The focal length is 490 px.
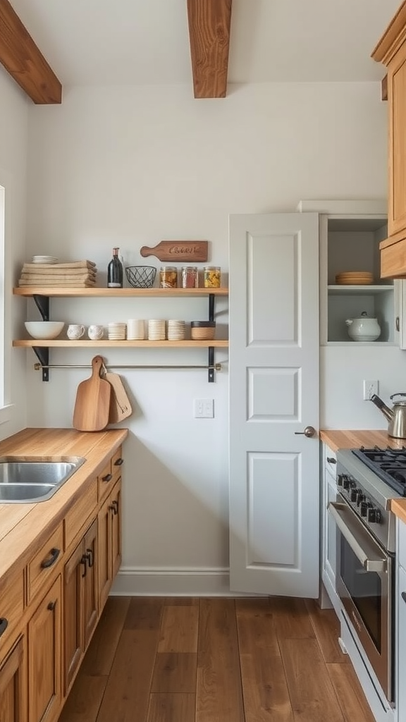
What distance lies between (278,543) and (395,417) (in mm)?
868

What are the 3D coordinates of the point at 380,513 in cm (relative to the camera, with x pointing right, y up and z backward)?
(58, -50, -162)

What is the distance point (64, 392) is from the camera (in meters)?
2.74

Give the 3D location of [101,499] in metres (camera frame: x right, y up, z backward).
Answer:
(-0.45, -0.62, -2.20)

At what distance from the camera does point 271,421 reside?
2521 mm

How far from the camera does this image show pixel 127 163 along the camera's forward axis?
2.72 metres

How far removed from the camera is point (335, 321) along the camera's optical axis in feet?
9.07

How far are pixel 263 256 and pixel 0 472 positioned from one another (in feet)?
5.19

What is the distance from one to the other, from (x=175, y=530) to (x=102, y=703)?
936 millimetres

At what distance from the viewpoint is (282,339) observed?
8.20 feet

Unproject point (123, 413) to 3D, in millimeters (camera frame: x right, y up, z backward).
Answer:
(-428, -283, -2664)

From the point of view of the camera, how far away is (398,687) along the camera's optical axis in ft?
4.86

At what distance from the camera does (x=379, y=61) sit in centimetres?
202

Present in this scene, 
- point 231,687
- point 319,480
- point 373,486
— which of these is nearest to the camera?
point 373,486

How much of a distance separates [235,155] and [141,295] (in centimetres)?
94

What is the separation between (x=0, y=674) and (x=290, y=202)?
95.0 inches

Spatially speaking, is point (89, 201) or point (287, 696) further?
point (89, 201)

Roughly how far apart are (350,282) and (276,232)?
467mm

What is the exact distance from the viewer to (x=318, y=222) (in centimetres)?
247

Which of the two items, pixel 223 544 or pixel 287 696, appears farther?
pixel 223 544

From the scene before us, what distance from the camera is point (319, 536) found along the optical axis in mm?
2523

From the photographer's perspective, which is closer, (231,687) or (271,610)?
(231,687)

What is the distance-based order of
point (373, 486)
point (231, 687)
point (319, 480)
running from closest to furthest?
point (373, 486)
point (231, 687)
point (319, 480)
